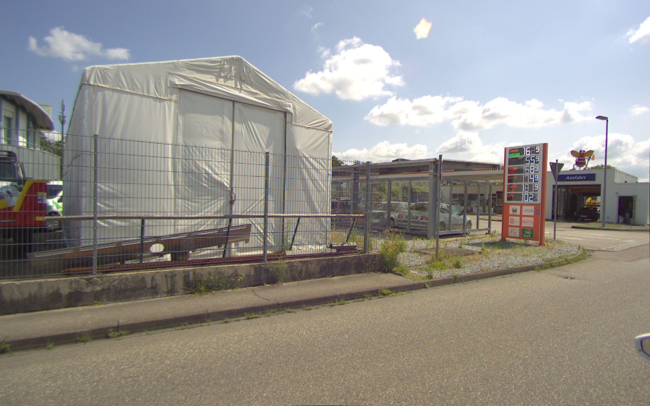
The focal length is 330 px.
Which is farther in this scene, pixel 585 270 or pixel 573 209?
pixel 573 209

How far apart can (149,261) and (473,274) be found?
640cm

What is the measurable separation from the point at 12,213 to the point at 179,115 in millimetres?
2742

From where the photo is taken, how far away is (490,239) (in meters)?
12.2

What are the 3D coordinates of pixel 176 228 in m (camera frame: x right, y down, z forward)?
(-2.70, 0.39, 5.96)

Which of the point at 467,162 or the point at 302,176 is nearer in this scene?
the point at 302,176

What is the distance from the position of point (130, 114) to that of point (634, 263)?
12.5 m

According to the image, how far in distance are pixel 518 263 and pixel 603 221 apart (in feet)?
73.4

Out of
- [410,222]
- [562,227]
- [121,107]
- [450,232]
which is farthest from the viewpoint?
[562,227]

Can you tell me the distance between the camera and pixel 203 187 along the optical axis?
6.23 metres

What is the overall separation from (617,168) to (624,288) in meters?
31.8

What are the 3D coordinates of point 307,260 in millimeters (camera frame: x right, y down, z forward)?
(-376, 1003, 6369)

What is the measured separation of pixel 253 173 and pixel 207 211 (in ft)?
3.99

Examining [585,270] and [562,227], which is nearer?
[585,270]

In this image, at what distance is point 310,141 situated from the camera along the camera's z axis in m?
7.70

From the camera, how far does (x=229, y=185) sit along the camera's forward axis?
6565 millimetres

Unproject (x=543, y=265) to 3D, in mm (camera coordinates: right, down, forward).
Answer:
(5680, 1523, 8784)

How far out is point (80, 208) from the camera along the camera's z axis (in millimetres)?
5011

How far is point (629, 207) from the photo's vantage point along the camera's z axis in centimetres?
2664

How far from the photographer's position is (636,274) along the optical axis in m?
7.59

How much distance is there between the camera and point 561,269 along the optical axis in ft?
26.8

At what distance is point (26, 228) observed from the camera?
627cm

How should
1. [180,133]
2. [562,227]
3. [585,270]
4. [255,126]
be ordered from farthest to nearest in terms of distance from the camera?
[562,227], [585,270], [255,126], [180,133]
